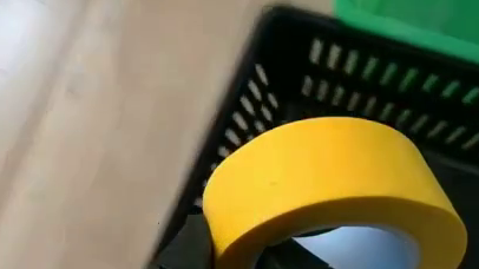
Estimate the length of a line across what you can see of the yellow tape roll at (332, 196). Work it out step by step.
Real size: about 5.5 cm
Edge pixels: (210, 229), (449, 201)
Size in the image = sqrt((449 - 210)^2 + (229 - 201)^2) = 241 px
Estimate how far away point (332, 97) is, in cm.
16.8
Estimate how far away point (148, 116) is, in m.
0.201
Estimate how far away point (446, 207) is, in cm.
8.4
